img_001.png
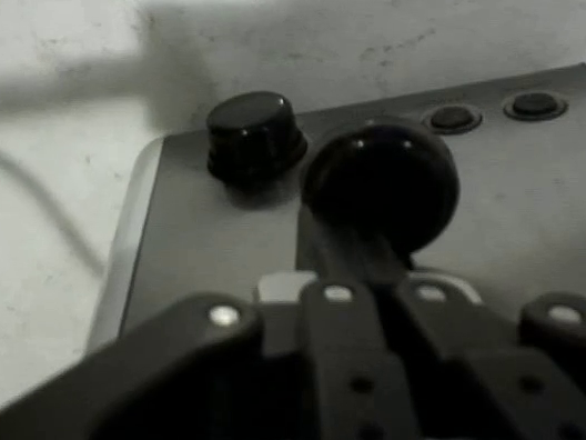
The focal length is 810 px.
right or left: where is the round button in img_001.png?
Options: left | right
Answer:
right
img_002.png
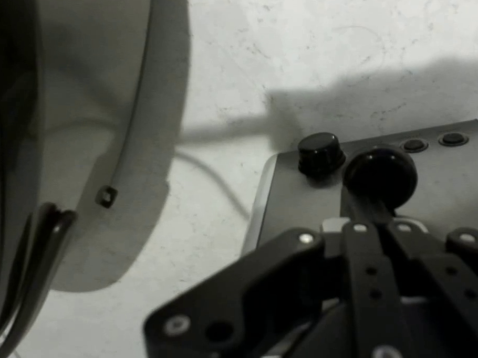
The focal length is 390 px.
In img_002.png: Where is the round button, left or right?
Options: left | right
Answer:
right
